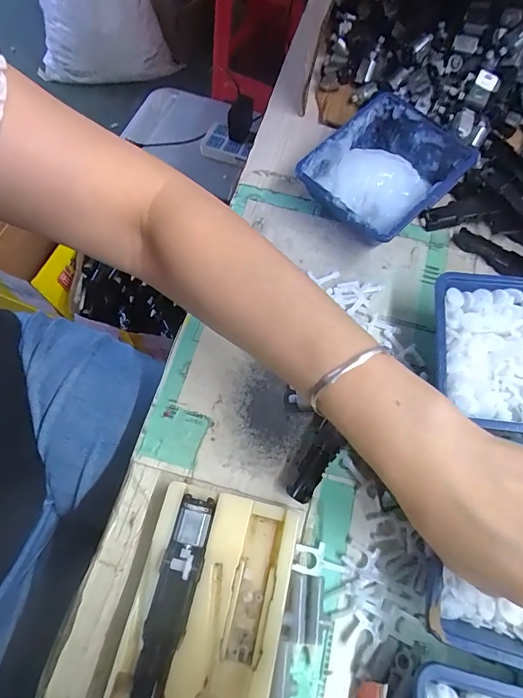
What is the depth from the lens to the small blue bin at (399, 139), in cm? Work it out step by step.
Edges: (330, 214), (435, 123)
Physical size parallel to the image plane ≈ 12.7 cm
Size in the image = √((435 - 330)² + (214 - 123)²) = 139 px
Focal length ≈ 420 px
Depth = focal length × physical size / size in the image = 420 × 12.7 / 139 = 38.4 cm
